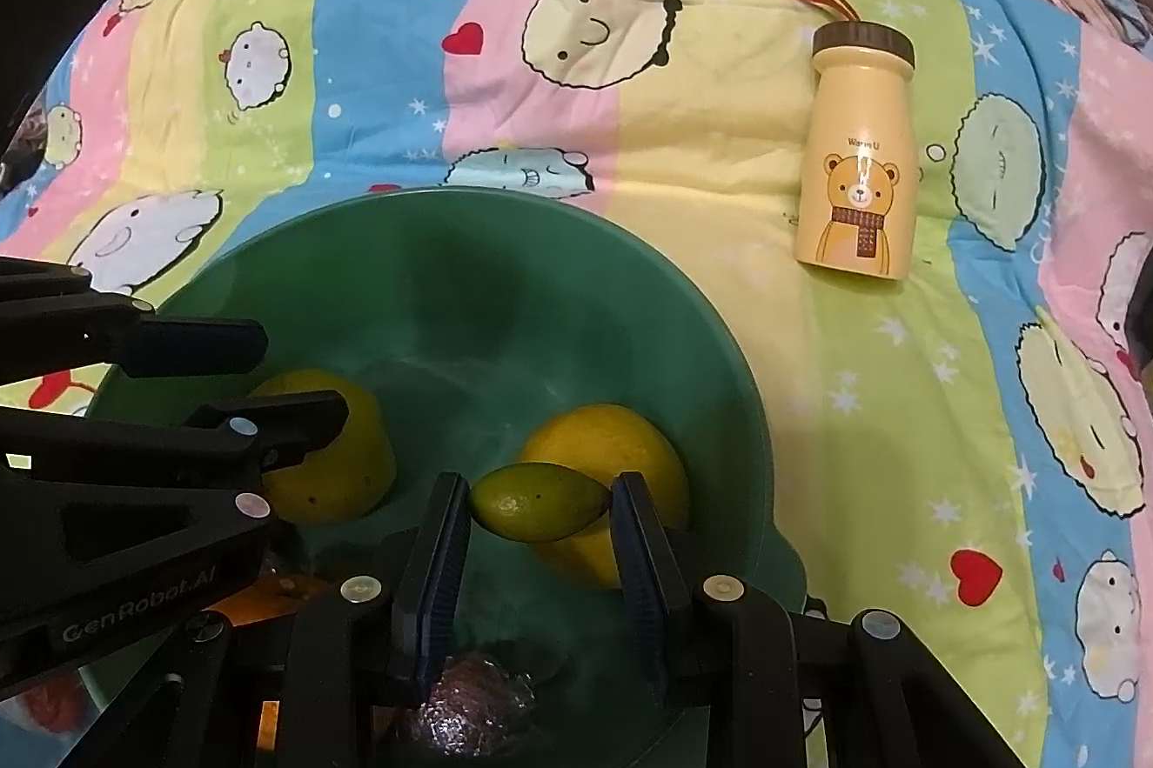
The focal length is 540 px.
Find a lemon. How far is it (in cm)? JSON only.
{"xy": [531, 503], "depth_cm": 11.1}
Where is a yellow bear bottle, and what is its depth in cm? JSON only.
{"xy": [859, 181], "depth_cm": 22.4}
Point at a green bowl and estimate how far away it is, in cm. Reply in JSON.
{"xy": [487, 315], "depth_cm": 21.1}
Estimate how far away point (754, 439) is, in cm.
11.4
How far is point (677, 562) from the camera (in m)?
0.087
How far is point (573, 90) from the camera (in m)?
0.298
